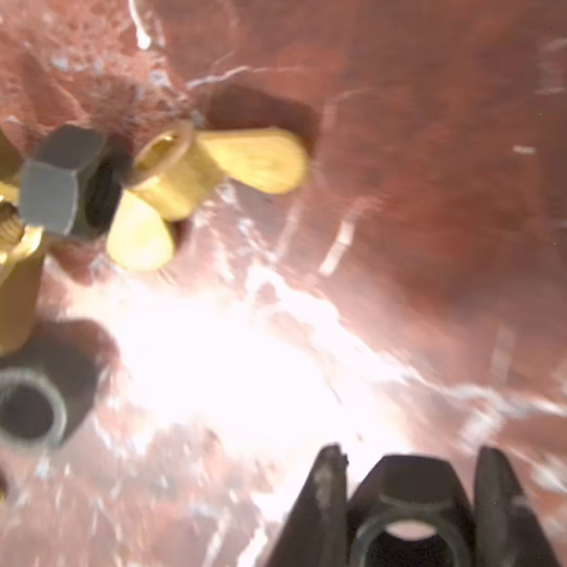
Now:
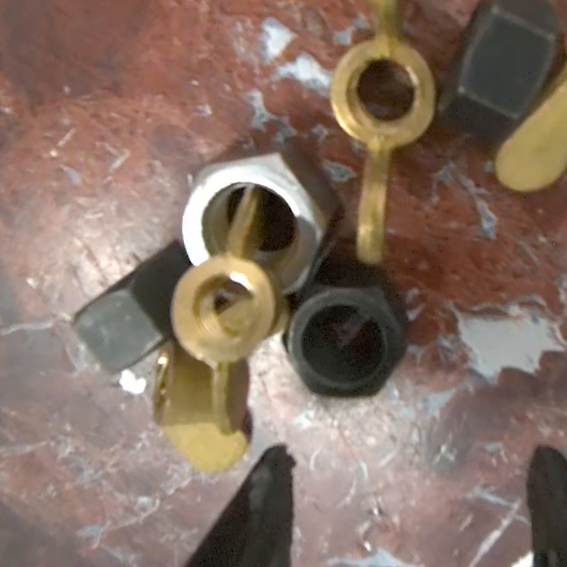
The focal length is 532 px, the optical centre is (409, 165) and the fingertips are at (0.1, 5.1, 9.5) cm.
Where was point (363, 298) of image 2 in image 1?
[21, 376]
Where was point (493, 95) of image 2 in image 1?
[45, 221]
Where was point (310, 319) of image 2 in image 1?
out of view
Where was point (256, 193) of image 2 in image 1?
out of view
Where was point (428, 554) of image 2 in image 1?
[168, 563]
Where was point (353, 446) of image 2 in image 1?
[86, 485]
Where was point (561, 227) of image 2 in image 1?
[199, 289]
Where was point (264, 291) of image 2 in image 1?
out of view
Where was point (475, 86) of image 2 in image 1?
[31, 216]
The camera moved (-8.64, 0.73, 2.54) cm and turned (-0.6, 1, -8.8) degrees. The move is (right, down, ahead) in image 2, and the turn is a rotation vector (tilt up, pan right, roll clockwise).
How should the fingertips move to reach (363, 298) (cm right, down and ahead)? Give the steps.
Match in image 1: (21, 376)
Lens distortion: small
Corrected for the turn = (21, 376) rotated by (0.6, -1, 8.8) degrees = (-20, 309)
Parallax in x = -20 - 363 = -383 px
Pixels from centre = -20 - 409 = -429 px
Depth = (focal length * move right - pixels from centre * move ahead) / parallax = (532 * (-8.64) - (-429) * 2.54) / (-383) = (-4596.48 - (-1089.66)) / (-383) = -3506.82 / (-383) = 9.2 cm
Right of the camera: about -0.8 cm
Down from the camera: about 2.1 cm
Offset = (right, down, depth) - fingertips = (-0.8, 2.1, 9.2) - (0.1, 5.1, 9.5) = (-0.9, -3.0, -0.3) cm
If I closed now, would that point be between the fingertips? no
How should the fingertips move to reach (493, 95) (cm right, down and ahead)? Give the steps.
Match in image 1: (45, 221)
Lens distortion: small
Corrected for the turn = (45, 221) rotated by (0.6, -1, 8.8) degrees = (27, 158)
Parallax in x = 27 - 493 = -466 px
Pixels from centre = 27 - 409 = -382 px
Depth = (focal length * move right - pixels from centre * move ahead) / parallax = (532 * (-8.64) - (-382) * 2.54) / (-466) = (-4596.48 - (-970.28)) / (-466) = -3626.2 / (-466) = 7.8 cm
Right of the camera = (x - centre x) * depth / focal length = (493 - 409) * 7.8 / 532 = 1.2 cm
Down from the camera = (y - centre y) * depth / focal length = (95 - 165) * 7.8 / 532 = -1.0 cm
Offset = (right, down, depth) - fingertips = (1.2, -1.0, 7.8) - (0.1, 5.1, 9.5) = (1.1, -6.1, -1.7) cm
If I closed now, would that point be between the fingertips? no
